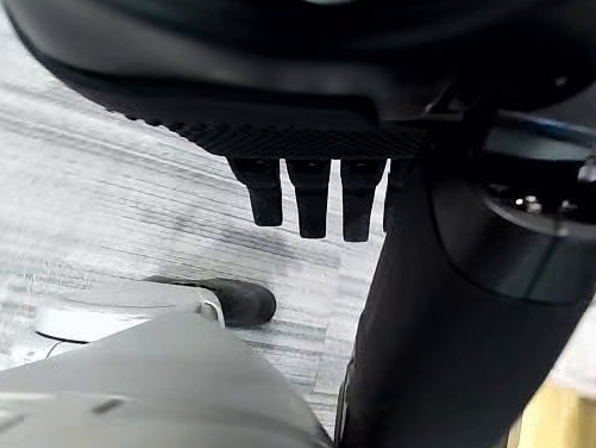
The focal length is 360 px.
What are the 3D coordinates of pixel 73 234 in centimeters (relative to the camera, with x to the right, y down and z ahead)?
(-29.8, 1.4, 53.1)

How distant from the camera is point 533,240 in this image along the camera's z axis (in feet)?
0.15

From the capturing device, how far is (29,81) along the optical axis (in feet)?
1.74

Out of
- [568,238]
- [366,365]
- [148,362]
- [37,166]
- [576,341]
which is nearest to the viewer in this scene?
[568,238]

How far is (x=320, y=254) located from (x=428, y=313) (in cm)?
50.5

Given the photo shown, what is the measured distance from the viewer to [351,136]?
69 millimetres

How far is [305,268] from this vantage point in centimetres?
56.0

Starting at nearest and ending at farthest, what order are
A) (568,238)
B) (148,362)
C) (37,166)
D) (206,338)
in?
(568,238) < (148,362) < (206,338) < (37,166)

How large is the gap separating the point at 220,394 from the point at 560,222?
0.10 meters

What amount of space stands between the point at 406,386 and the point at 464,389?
1.1 cm

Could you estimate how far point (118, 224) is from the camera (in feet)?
1.76

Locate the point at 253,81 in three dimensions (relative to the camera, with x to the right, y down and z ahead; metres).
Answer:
(-0.006, -0.021, 0.054)

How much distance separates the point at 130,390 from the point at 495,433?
9.7 cm

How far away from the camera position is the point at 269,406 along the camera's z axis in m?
0.11

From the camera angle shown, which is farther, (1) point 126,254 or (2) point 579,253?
(1) point 126,254

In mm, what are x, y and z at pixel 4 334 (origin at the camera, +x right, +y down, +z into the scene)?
(-378, 144, 519)

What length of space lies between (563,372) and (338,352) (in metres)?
0.34

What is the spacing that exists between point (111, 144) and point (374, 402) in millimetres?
552

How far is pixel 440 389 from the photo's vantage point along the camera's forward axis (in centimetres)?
6.7

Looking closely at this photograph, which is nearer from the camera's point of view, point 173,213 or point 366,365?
point 366,365

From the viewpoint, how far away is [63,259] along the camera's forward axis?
0.53m

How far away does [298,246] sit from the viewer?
559 mm

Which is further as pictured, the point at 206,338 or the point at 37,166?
the point at 37,166
